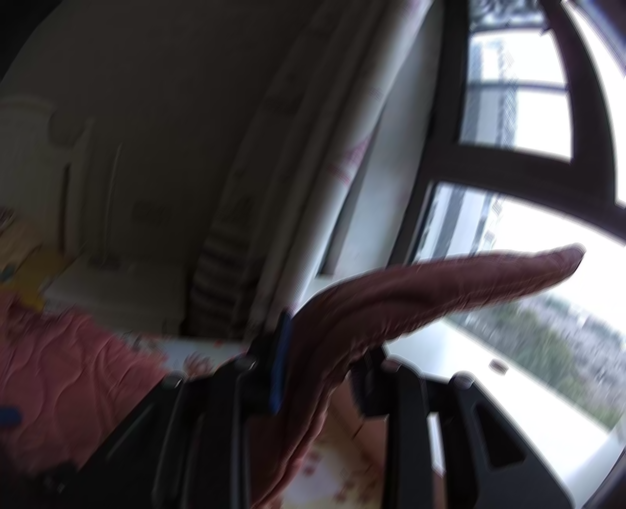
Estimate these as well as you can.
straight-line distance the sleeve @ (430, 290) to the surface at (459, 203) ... 28.4 inches
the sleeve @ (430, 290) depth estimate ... 3.1 inches
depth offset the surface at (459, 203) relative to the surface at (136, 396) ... 18.4 inches
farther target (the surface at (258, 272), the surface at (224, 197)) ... The surface at (224, 197)
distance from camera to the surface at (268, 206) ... 21.2 inches
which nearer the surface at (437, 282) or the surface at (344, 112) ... The surface at (437, 282)
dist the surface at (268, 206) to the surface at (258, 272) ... 6.3 inches
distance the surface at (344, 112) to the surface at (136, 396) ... 18.9 inches
